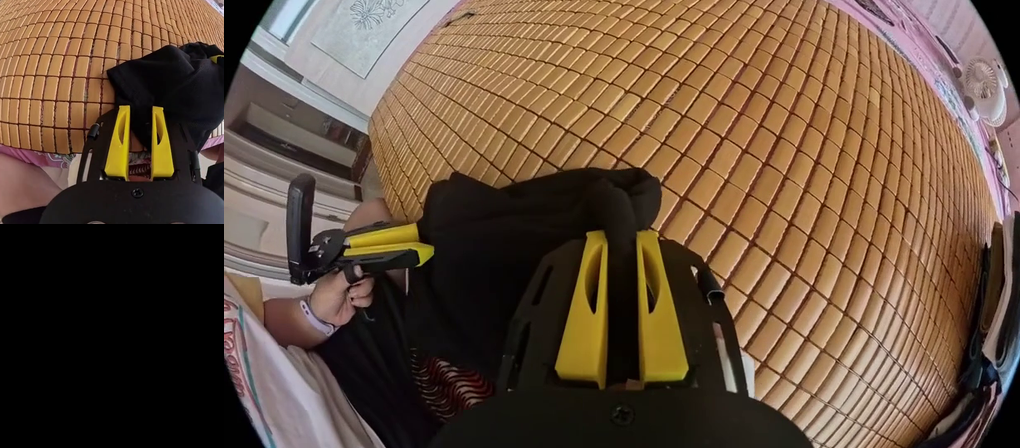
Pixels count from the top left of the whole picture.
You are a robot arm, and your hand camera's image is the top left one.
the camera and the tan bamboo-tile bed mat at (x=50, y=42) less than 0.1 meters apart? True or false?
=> false
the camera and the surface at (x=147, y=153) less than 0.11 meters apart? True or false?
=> false
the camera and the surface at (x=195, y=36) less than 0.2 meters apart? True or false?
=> false
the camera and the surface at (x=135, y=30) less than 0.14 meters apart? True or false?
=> false
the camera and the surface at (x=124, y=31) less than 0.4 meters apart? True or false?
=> true
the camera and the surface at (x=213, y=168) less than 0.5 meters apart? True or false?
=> true
